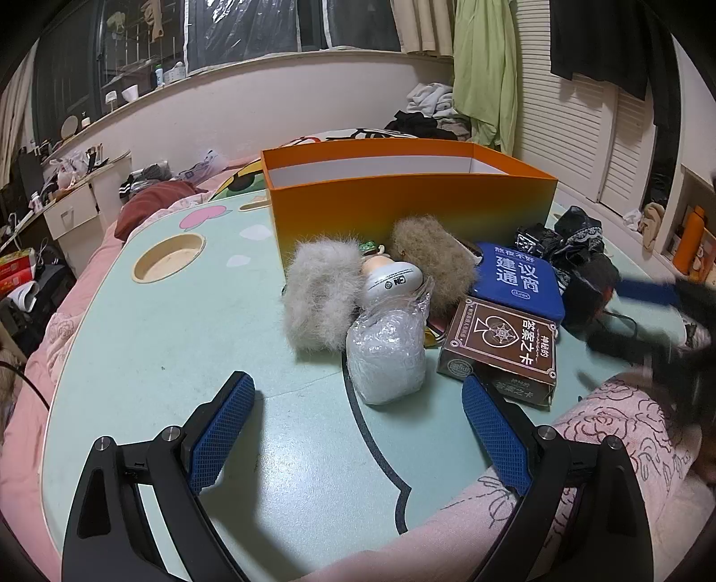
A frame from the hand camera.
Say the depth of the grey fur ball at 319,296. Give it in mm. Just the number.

132

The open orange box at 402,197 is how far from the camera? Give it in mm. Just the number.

160

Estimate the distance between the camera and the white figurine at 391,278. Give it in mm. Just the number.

127

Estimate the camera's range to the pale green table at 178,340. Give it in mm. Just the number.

155

